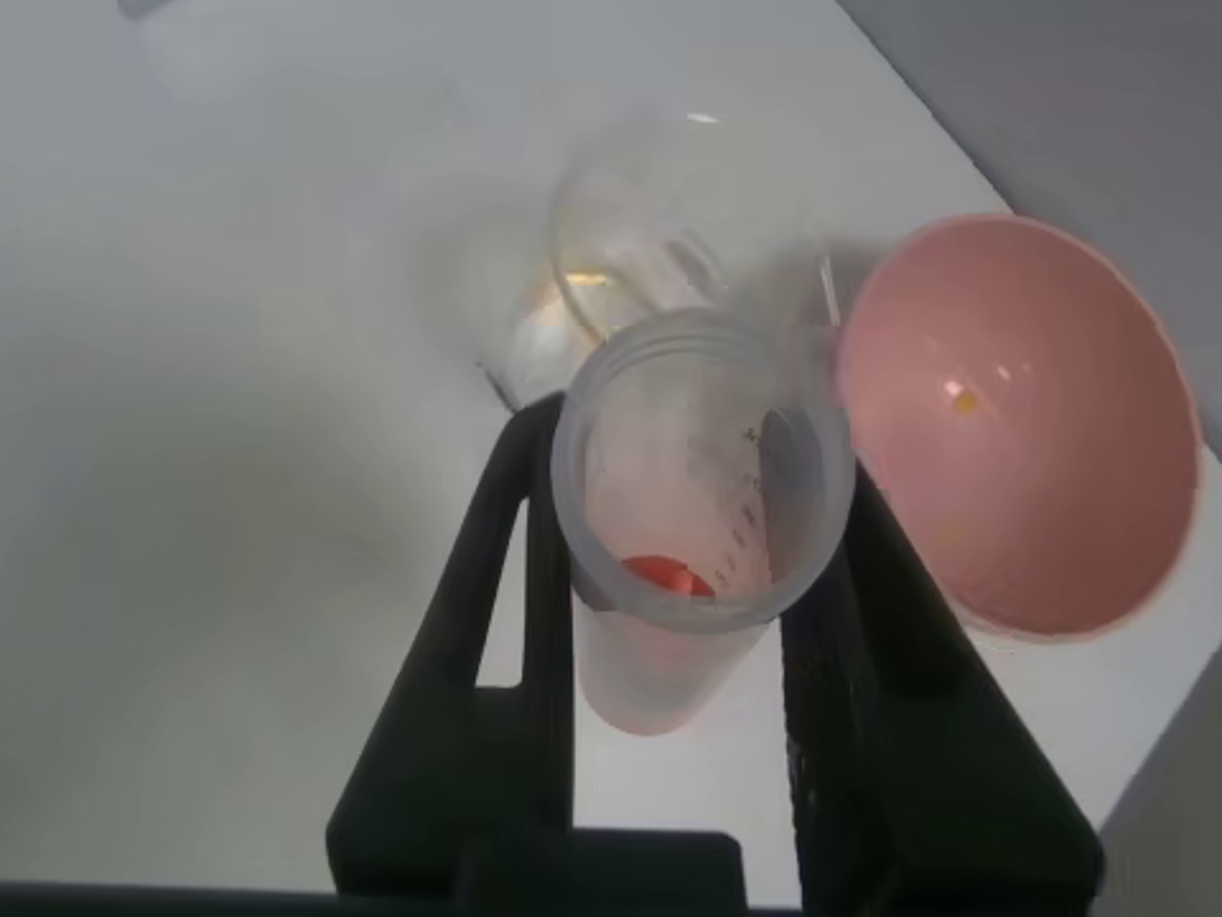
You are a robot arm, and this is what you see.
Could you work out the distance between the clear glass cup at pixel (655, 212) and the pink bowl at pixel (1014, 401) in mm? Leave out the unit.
168
